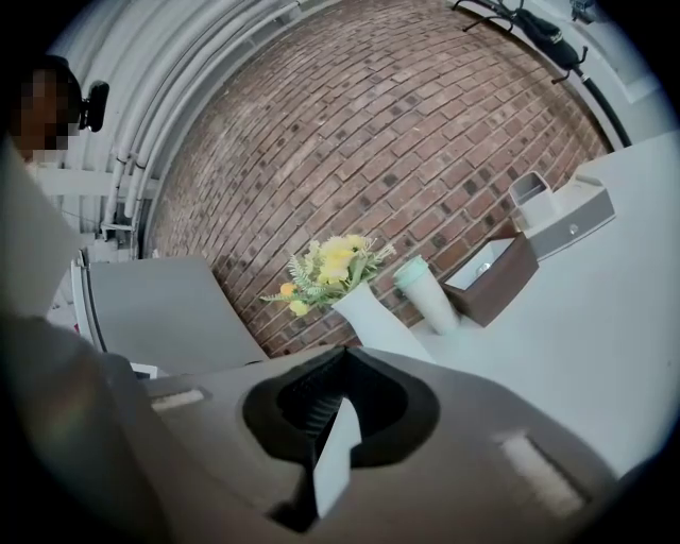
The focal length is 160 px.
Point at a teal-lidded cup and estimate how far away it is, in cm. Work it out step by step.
Position in the image: (426, 292)
Edge pixels: (415, 308), (441, 286)
Apparent size = √((441 − 415)² + (308 − 286)²) = 34 px
True size ≈ 7.7 cm
Distance from the camera = focal length × true size / apparent size = 160 × 7.7 / 34 = 36.2 cm
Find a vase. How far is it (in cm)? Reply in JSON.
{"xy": [367, 312], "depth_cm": 26.3}
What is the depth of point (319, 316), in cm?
58.4
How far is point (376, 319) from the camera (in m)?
0.263
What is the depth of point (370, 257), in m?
0.283
